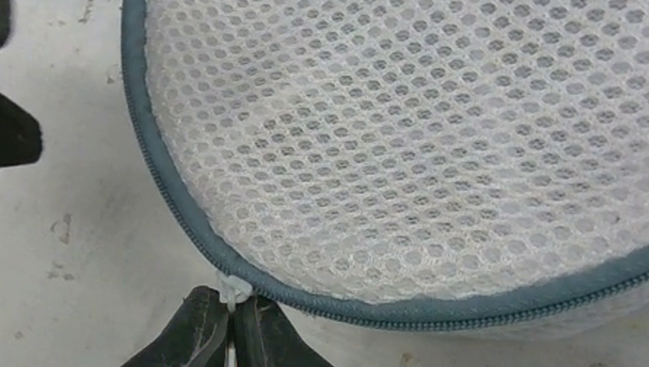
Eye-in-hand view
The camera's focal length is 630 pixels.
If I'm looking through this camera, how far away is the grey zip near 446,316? About 117 millimetres.
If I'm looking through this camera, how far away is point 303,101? About 144 millimetres.
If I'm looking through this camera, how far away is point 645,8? About 128 millimetres.
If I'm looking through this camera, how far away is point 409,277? About 122 millimetres.
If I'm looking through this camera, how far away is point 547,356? About 223 millimetres.
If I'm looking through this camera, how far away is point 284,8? About 152 millimetres.
